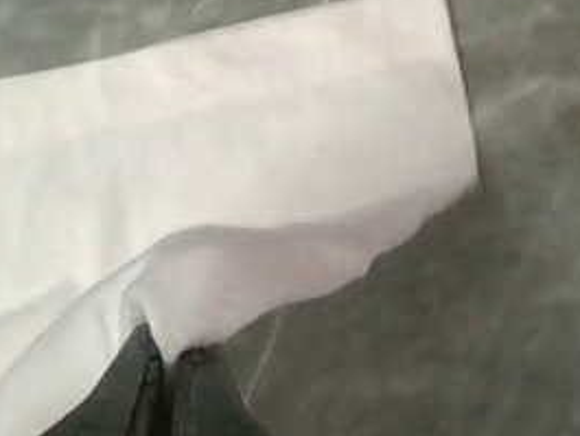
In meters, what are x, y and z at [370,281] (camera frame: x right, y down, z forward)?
(0.027, 0.022, 0.295)

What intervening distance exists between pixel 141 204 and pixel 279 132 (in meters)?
0.05

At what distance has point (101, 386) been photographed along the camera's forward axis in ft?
0.36

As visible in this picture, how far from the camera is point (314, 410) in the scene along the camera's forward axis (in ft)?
0.97

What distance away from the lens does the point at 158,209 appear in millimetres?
300

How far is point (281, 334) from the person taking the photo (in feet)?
0.97

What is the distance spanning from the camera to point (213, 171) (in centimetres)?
30.0

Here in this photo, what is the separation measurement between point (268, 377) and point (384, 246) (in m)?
0.06

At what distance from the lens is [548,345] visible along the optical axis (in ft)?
0.95

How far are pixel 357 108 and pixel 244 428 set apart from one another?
0.693 feet

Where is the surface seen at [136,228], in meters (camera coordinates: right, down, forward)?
(-0.054, 0.004, 0.300)

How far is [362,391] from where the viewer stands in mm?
294

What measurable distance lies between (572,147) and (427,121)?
4.7 cm

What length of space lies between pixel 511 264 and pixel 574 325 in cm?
2.8

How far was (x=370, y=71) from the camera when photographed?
0.30m

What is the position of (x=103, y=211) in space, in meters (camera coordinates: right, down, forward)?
(-0.067, -0.002, 0.303)

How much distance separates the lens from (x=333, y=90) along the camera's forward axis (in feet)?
0.98
